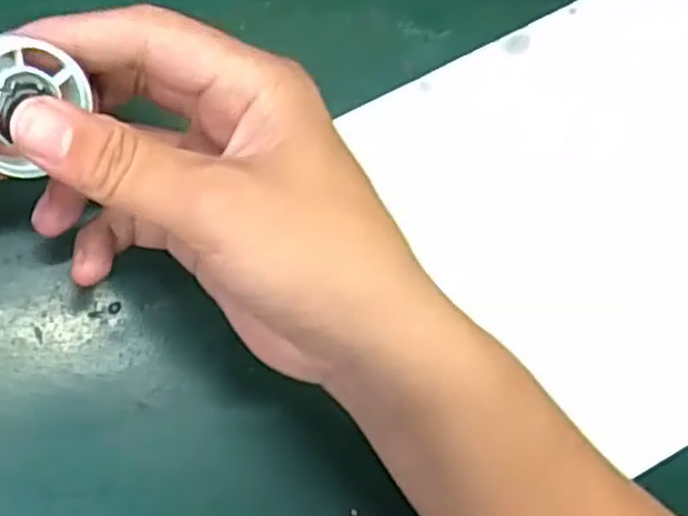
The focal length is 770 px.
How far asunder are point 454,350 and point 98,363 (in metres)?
0.147

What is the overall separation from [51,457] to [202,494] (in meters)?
0.065

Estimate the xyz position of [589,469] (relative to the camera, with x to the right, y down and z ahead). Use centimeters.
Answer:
(8.1, 7.4, 27.9)

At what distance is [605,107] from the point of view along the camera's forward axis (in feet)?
1.284

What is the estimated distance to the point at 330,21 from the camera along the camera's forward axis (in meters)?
0.368

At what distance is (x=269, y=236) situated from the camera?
22.3cm

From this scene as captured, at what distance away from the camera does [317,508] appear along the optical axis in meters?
0.326

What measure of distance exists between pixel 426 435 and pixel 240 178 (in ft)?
0.335

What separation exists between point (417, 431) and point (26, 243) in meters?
0.173

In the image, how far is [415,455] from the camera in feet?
0.874

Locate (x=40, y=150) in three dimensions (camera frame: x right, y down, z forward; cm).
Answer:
(-8.7, -3.1, 21.3)

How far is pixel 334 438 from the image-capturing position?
0.328 meters

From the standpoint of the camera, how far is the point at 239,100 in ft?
0.801

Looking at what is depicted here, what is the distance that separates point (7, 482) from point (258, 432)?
106 mm

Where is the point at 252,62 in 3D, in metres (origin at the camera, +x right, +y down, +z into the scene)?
(-0.030, -0.059, 0.246)

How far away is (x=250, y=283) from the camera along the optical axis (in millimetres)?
226

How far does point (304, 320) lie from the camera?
23.4 centimetres
